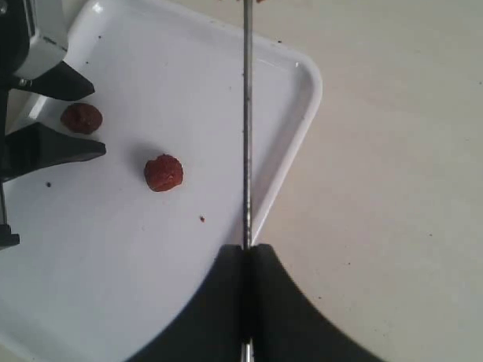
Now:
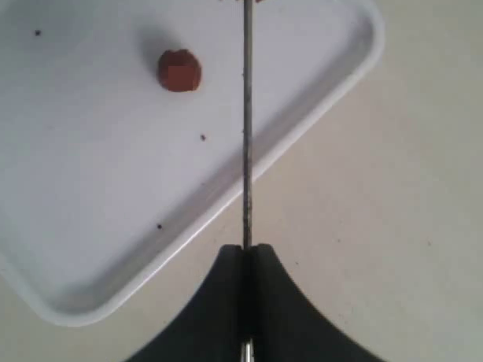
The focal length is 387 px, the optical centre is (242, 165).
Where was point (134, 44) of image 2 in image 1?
[123, 164]
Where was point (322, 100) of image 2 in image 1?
[288, 150]
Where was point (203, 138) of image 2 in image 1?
[201, 219]
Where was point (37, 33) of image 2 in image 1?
[48, 185]
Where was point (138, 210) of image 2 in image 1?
[169, 301]
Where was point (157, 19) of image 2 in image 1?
[134, 136]
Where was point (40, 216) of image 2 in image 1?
[95, 334]
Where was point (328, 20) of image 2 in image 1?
[270, 81]
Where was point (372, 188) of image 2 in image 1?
[361, 208]
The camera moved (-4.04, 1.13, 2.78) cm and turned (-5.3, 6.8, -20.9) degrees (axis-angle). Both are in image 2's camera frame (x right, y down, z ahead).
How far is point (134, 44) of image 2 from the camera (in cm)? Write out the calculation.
In image 1: (123, 164)
Lens distortion: small
Corrected for the turn = (123, 164) rotated by (5.3, -6.8, 20.9) degrees = (86, 75)
Disparity in x = 86 − 134 = -48 px
Pixels from centre = 86 − 242 = -156 px
Depth = (focal length × move right − pixels from centre × move ahead) ÷ disparity = (387 × (-4.04) − (-156) × 2.78) ÷ (-48) = (-1563.48 − (-433.68)) ÷ (-48) = -1129.8 ÷ (-48) = 23.5 cm
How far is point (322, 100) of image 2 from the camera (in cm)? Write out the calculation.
In image 1: (288, 150)
Lens distortion: small
Corrected for the turn = (288, 150) rotated by (5.3, -6.8, 20.9) degrees = (252, 124)
Disparity in x = 252 − 322 = -70 px
Pixels from centre = 252 − 242 = 10 px
Depth = (focal length × move right − pixels from centre × move ahead) ÷ disparity = (387 × (-4.04) − 10 × 2.78) ÷ (-70) = (-1563.48 − 27.8) ÷ (-70) = -1591.28 ÷ (-70) = 22.7 cm
